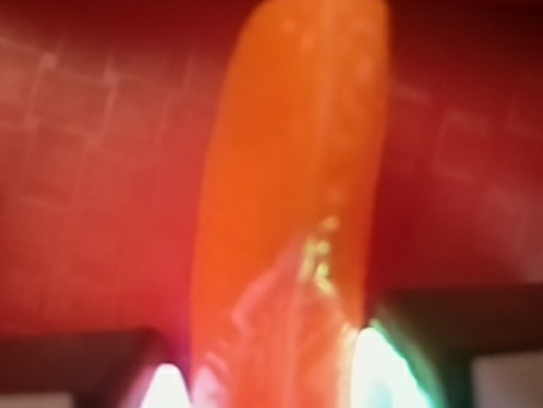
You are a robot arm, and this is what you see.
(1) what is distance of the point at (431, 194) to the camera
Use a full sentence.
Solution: The camera sees the point at (431, 194) at a depth of 67 millimetres.
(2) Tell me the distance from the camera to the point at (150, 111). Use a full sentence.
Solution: From the viewpoint of this photo, the point at (150, 111) is 65 millimetres away.
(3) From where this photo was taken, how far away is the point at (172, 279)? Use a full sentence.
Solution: From the lens, the point at (172, 279) is about 66 millimetres away.
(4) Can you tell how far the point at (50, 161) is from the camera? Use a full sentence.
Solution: The distance between the lens and the point at (50, 161) is 64 millimetres.
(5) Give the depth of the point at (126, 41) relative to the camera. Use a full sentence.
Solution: The camera sees the point at (126, 41) at a depth of 64 millimetres.
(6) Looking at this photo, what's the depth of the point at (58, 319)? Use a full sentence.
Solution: The range from the camera to the point at (58, 319) is 65 millimetres.
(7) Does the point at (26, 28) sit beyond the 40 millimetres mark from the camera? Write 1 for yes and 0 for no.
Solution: 1
